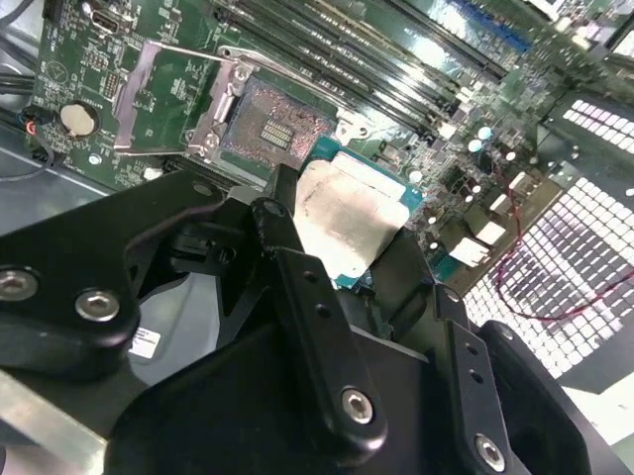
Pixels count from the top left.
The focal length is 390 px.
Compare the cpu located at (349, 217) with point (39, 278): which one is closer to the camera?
point (39, 278)
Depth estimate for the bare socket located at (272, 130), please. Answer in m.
0.249
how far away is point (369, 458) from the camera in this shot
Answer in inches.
2.5
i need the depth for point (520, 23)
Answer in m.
0.178
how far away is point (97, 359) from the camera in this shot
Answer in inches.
2.3
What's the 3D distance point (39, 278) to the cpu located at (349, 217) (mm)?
106
